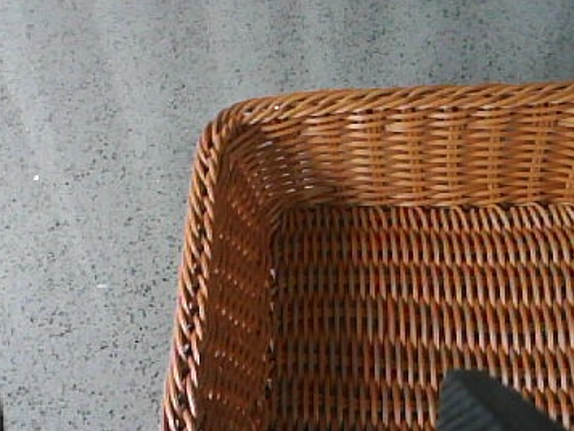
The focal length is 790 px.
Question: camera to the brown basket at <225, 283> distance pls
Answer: 14.8 inches

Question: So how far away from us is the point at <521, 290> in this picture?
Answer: 15.8 inches

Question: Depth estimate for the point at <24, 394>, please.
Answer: 15.5 inches

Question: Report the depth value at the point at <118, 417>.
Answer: 15.1 inches

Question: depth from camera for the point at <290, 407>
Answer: 14.6 inches

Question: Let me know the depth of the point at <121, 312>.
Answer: 16.5 inches

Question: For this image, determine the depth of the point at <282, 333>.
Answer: 15.5 inches

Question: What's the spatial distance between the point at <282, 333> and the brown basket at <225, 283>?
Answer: 1.7 inches

